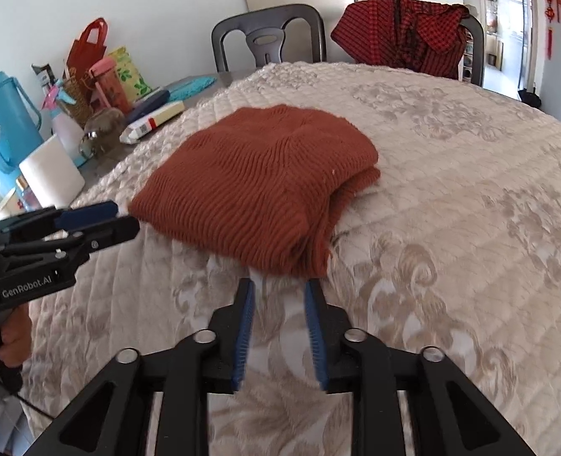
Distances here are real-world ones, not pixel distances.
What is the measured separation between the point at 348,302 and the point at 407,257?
0.049 meters

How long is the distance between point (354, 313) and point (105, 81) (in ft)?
2.394

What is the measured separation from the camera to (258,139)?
7.75 inches

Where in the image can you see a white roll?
(52, 172)

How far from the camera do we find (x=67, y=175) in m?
0.294

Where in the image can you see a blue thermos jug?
[6,119]

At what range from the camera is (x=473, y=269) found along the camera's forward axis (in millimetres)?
131

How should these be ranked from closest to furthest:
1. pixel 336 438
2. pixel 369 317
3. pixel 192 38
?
pixel 336 438 < pixel 369 317 < pixel 192 38

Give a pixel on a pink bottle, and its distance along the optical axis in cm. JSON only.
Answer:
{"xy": [110, 84], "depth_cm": 49.1}

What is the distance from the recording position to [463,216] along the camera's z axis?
0.160 metres

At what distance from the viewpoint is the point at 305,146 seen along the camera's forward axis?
0.175 metres

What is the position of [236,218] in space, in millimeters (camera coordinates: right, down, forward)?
(-25, -6, 145)

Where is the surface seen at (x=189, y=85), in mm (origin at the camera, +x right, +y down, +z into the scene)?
(-233, -366, 566)

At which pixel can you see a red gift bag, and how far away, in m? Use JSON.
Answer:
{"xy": [88, 45], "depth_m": 0.425}

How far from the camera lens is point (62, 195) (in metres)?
0.286

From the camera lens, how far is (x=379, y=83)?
1.184ft

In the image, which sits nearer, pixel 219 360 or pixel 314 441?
pixel 219 360

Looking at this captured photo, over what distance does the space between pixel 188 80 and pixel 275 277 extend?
728 millimetres

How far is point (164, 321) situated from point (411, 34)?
2.586 feet

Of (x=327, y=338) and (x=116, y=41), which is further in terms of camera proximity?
(x=116, y=41)

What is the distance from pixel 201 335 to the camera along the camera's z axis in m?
0.075
